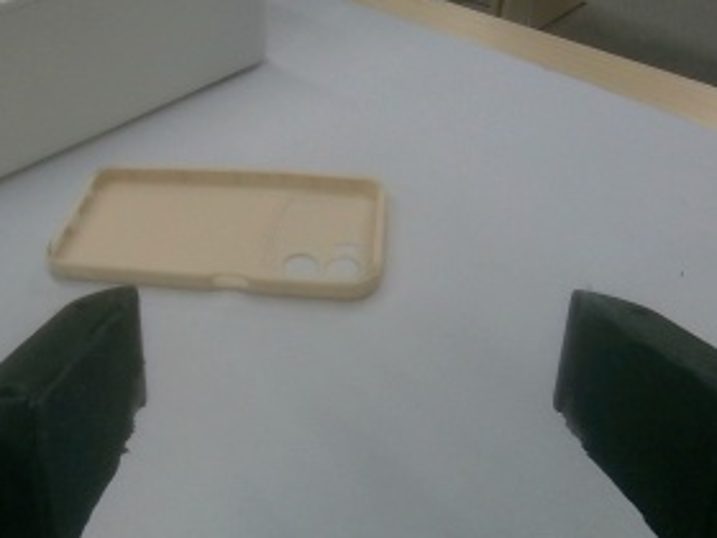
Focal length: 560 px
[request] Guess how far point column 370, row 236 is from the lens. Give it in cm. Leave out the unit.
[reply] 29.0
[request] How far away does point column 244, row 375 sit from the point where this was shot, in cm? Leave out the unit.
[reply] 23.1
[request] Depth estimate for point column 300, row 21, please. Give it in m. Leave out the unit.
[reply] 0.465
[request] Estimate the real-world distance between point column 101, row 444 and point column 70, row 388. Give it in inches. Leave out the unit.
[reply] 0.5
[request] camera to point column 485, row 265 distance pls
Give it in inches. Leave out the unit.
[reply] 11.0
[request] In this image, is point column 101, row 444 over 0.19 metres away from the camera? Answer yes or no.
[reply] no
